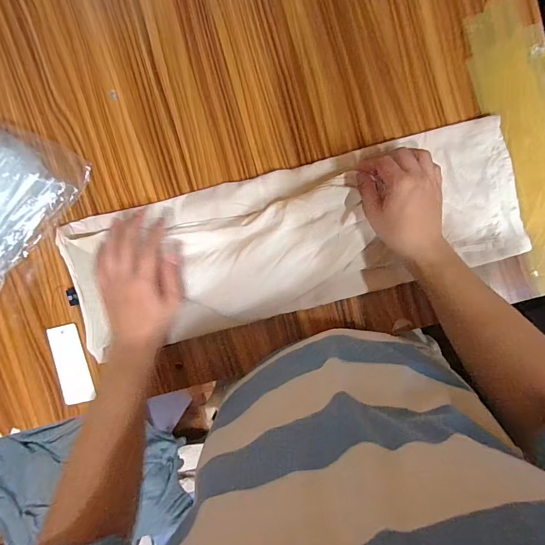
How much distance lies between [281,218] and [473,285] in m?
0.24

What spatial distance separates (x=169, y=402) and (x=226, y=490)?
1.00 meters

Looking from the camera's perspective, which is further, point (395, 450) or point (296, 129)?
point (296, 129)

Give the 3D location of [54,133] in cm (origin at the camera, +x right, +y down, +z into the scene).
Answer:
(-31.9, -20.4, 52.5)

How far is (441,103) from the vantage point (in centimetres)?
50.0

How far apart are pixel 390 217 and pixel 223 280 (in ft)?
0.76

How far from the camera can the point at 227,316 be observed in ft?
1.69

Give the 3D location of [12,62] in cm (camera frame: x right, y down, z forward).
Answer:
(-37.6, -30.5, 52.0)

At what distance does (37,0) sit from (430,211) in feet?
2.03

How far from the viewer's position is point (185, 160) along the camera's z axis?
52.2 cm

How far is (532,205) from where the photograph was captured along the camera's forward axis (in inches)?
19.82

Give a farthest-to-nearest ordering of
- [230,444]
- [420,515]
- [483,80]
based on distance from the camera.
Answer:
1. [483,80]
2. [230,444]
3. [420,515]

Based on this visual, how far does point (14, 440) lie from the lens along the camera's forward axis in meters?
0.83

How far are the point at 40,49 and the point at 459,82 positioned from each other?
59.3 cm

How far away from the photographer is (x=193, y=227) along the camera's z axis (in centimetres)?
50.2

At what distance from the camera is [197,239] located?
498 mm

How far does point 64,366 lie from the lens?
21.18 inches

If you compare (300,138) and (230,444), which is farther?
(300,138)

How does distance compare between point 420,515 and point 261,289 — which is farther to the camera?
point 261,289

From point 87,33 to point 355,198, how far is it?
0.45 meters

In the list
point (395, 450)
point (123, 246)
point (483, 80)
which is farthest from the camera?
point (483, 80)

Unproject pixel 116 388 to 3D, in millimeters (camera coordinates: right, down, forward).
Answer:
(-180, 134, 413)

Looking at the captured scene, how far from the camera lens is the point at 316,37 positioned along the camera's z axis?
1.652 feet
